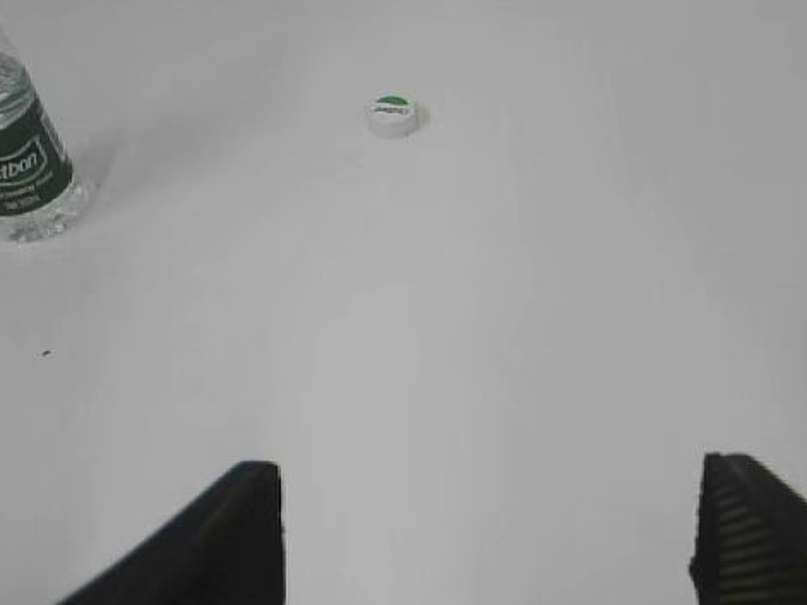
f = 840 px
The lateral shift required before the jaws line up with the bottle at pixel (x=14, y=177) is ten inches left.
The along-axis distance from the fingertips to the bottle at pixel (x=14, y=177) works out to fourteen inches.
